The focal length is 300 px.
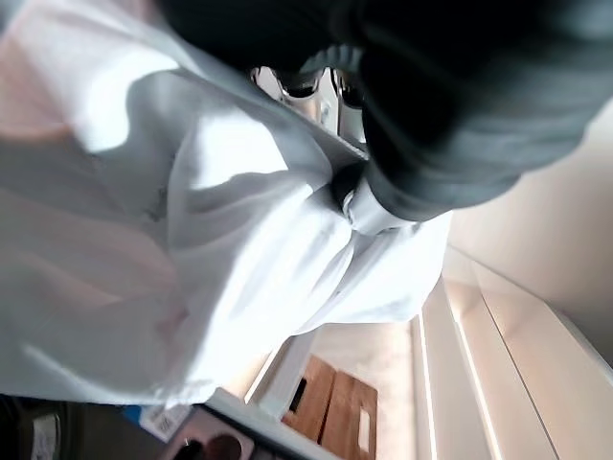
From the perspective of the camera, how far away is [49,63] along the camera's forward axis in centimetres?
9.6

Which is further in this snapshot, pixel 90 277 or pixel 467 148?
pixel 90 277

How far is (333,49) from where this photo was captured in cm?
8.9

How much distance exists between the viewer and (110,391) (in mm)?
114

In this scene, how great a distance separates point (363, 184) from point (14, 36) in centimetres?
12.3

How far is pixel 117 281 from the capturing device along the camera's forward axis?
0.403ft

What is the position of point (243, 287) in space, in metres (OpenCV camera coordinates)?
(-0.025, 0.015, 0.107)

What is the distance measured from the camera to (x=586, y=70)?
51mm

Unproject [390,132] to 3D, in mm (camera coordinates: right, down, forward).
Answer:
(19, -29, 75)

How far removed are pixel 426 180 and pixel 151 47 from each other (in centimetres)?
9.4

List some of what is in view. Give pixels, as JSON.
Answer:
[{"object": "cloth", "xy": [192, 240]}]

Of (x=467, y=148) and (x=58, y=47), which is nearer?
(x=467, y=148)

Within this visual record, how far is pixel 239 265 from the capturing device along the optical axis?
0.104 metres

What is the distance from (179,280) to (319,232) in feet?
0.186

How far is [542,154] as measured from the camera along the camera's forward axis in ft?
0.221

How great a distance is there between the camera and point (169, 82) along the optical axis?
0.324ft

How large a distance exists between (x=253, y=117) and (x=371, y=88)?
5.2 centimetres
